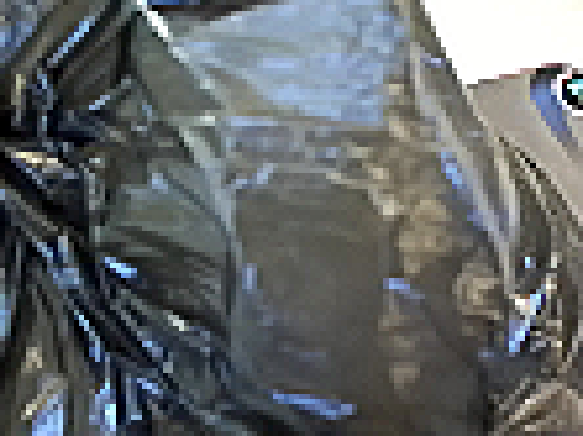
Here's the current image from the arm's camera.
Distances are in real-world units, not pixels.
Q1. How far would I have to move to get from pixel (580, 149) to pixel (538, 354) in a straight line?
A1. Close to 49.5 cm.

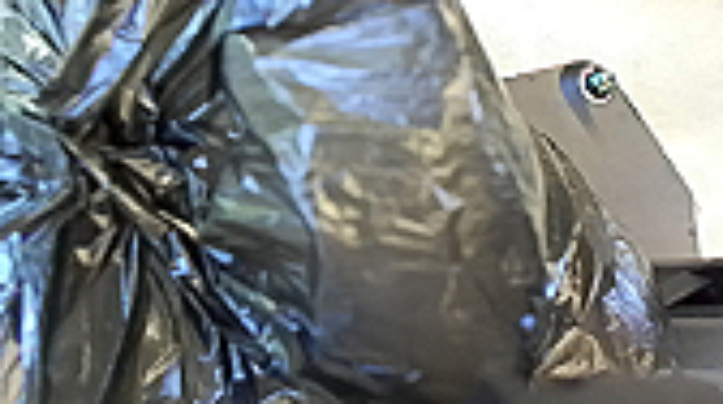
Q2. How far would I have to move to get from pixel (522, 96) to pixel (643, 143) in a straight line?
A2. Close to 20.4 cm.

